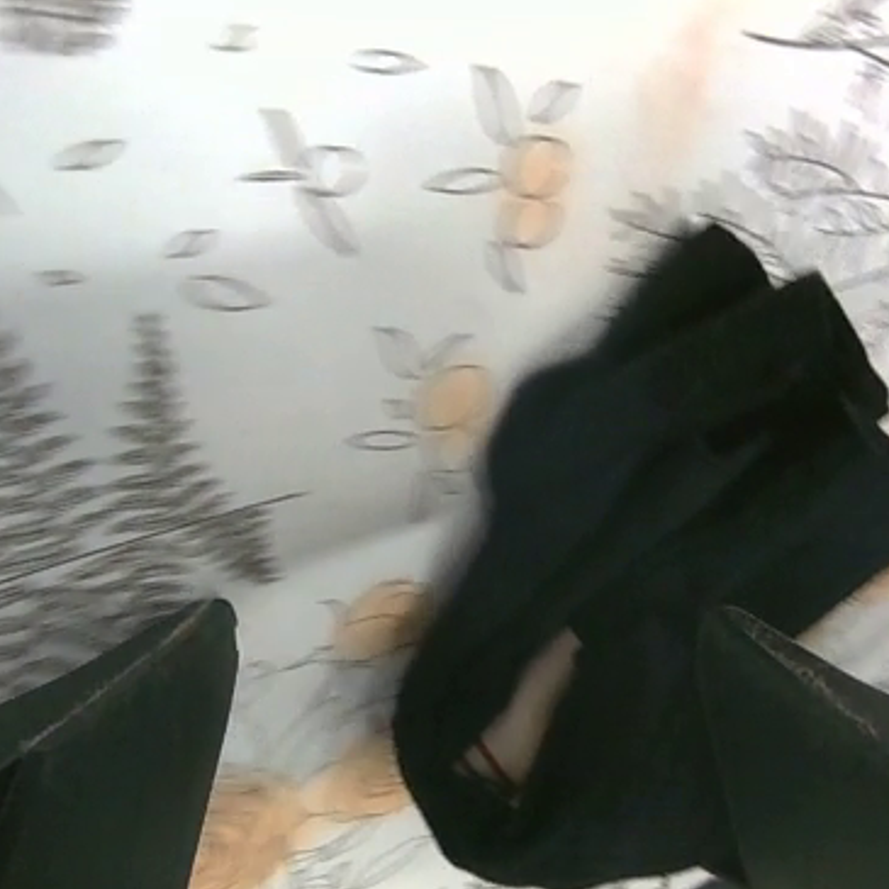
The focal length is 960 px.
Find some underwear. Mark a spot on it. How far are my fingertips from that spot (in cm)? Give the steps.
Where the fingertips would meet: pixel (464, 628), depth ≈ 14.9 cm
Underwear: pixel (675, 529), depth ≈ 16.8 cm
Ahead = object depth - fingertip depth = 16.8 - 14.9 = 1.9 cm
Right of the fingertips ≈ 3.7 cm
Down from the fingertips ≈ -1.5 cm
Distance = √(ahead² + right² + down²) = √(1.9² + 3.7² + (-1.5)²) = 4.4 cm
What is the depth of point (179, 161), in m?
0.11
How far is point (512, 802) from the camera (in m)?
0.18
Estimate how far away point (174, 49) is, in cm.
10.6
